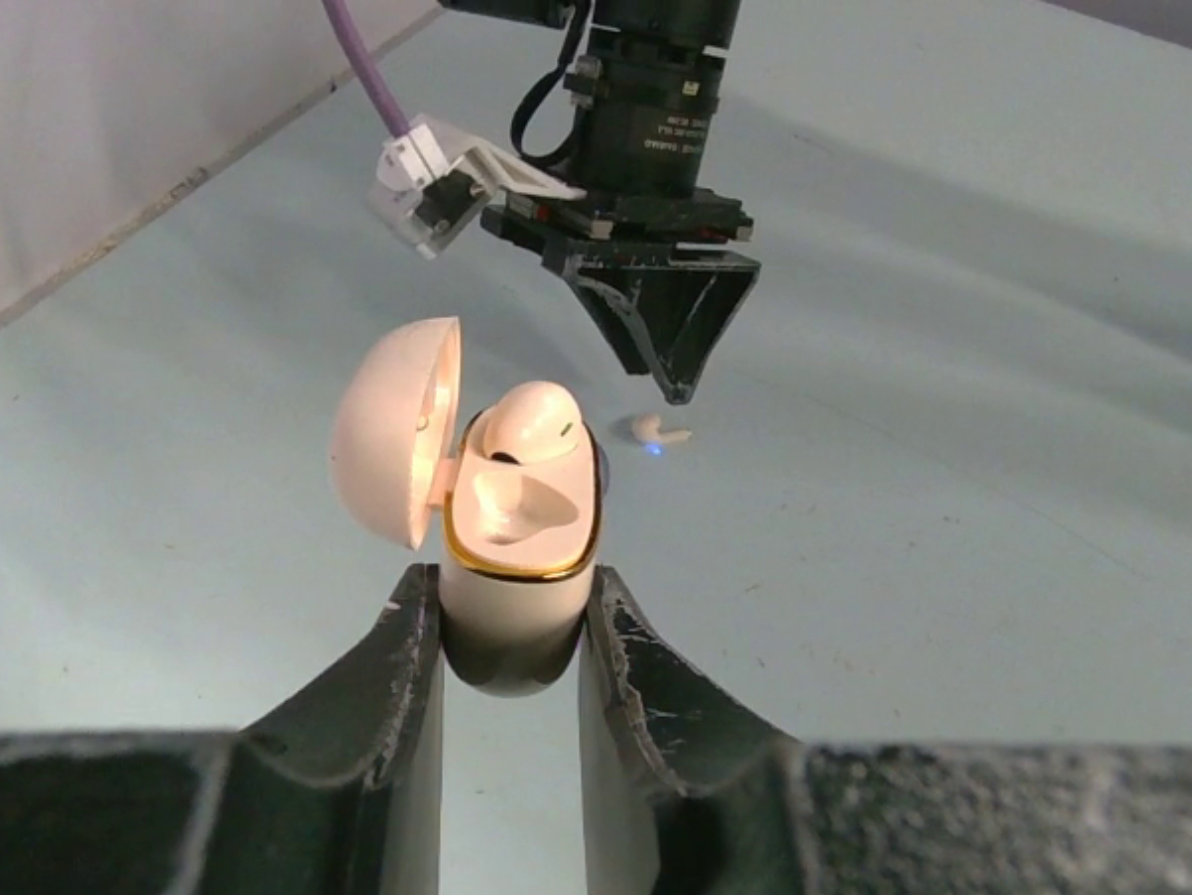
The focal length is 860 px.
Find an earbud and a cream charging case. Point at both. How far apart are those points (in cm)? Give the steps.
Earbud: pixel (536, 425), depth ≈ 13.1 cm
Cream charging case: pixel (518, 514), depth ≈ 12.3 cm
Offset in the image plane ≈ 1.4 cm
Depth offset = 13.1 - 12.3 = 0.8 cm
Straight-line distance = sqrt(offset in the image plane^2 + depth offset^2) = sqrt(1.4^2 + 0.8^2) = 1.6 cm
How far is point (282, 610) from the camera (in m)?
0.425
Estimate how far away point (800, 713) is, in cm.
38.6
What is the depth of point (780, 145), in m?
0.580
